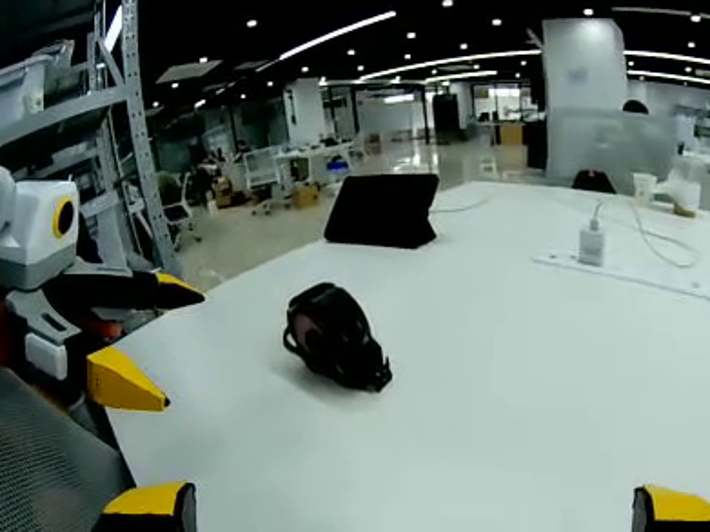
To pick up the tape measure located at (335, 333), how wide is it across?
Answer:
11.5 cm
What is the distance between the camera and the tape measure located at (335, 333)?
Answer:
32.5 cm
